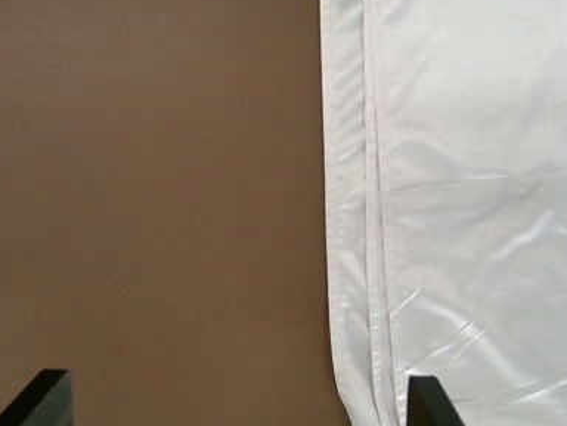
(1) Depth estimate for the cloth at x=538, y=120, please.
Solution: Estimated at 56.6 centimetres.
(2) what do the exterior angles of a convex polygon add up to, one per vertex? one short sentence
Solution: They always add up to 360 degrees.
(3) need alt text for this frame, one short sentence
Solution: A shiny white cloth with stitched edges lies on a plain brown surface.
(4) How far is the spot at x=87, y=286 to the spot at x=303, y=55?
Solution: About 33.6 centimetres, straight-line.
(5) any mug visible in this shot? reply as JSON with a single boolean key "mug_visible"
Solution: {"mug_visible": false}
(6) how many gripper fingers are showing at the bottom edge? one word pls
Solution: Two
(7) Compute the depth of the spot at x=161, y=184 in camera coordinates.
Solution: Roughly 59.2 centimetres from the viewpoint.
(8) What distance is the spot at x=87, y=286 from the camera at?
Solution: Roughly 62.3 centimetres.
